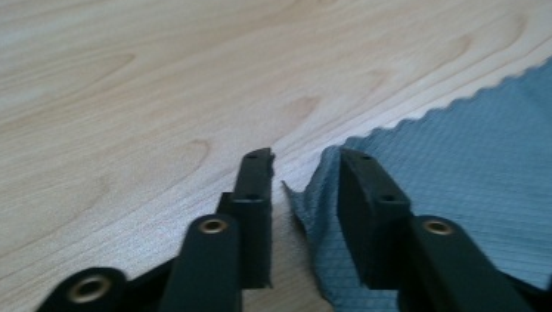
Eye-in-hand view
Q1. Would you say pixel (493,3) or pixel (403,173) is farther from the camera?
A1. Pixel (493,3).

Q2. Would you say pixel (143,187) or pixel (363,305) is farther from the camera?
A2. Pixel (143,187).

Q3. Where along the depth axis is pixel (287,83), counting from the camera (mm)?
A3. 147mm.

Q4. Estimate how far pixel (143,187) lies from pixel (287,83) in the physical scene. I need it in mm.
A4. 76mm.

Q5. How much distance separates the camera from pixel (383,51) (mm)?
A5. 155mm.

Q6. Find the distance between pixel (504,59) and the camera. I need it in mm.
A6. 150mm.

